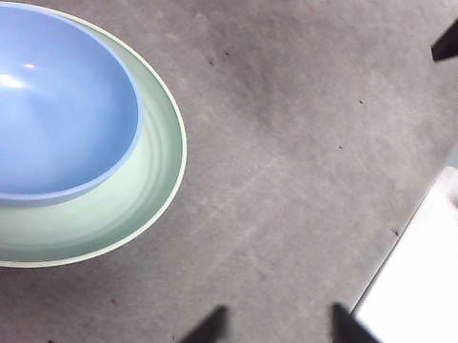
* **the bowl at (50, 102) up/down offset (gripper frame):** up by 3.6 cm
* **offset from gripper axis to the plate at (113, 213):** left by 11.7 cm, down by 3.5 cm
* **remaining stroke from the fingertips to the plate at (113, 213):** 17.6 cm
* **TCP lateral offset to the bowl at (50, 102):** left by 16.6 cm
